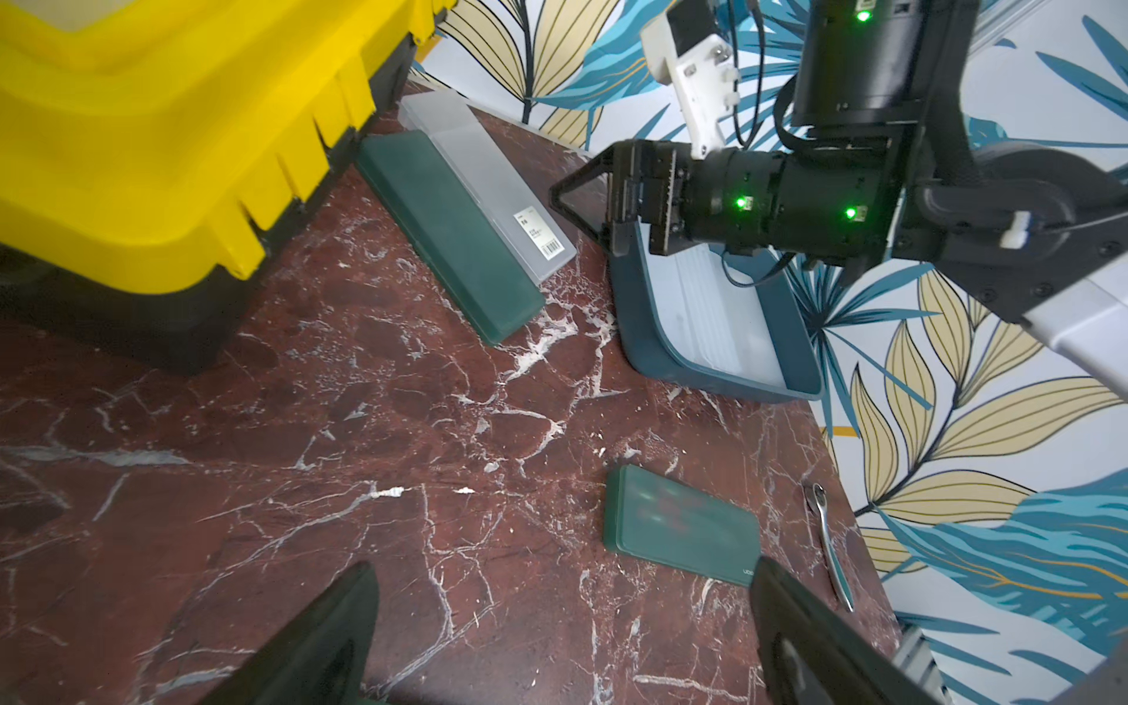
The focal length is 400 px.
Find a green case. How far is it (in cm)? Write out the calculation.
Position in the image: (405, 170)
Edges: (380, 135), (519, 328)
Apparent size = sqrt((519 - 380)^2 + (328 - 135)^2) = 238 px
True size: about 19.7 cm
Distance from the camera = focal length * true size / apparent size = 400 * 19.7 / 238 = 33.1 cm
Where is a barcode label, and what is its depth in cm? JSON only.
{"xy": [530, 218], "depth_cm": 41.2}
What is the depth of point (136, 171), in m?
0.12
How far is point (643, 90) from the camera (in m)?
0.56
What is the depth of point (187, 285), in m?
0.14
